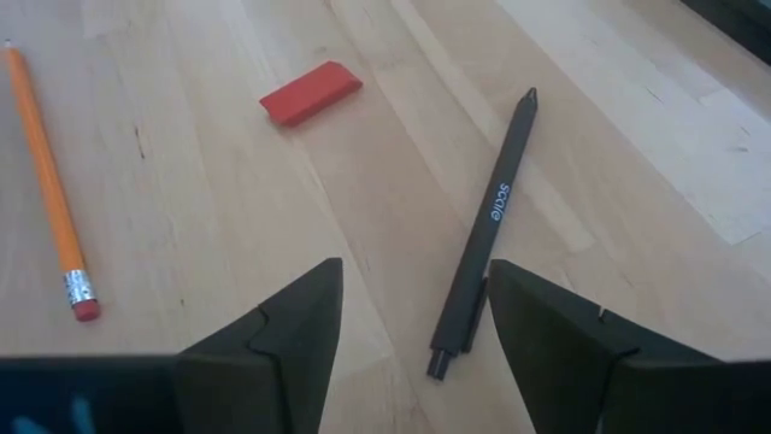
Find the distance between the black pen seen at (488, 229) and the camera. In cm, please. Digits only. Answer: 15.7
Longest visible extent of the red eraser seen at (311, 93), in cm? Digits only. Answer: 4.8
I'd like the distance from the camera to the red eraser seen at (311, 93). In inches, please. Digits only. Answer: 7.7
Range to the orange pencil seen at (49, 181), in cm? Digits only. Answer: 17.6
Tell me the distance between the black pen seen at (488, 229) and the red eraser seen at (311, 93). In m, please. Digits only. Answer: 0.110
